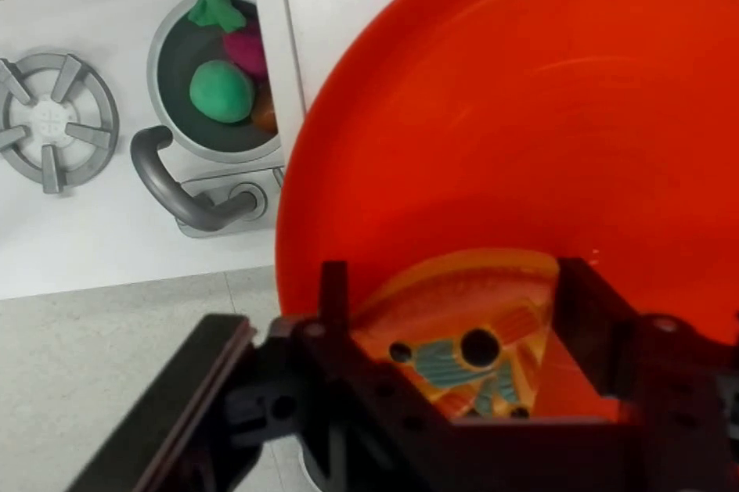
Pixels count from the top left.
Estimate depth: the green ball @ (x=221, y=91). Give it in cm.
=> 57.5
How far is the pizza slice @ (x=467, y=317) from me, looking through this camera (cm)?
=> 16.8
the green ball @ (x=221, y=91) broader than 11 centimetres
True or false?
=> false
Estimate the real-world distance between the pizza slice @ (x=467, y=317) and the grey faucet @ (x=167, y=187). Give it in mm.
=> 306
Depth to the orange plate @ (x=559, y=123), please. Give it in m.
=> 0.166
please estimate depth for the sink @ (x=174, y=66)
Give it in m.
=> 0.574
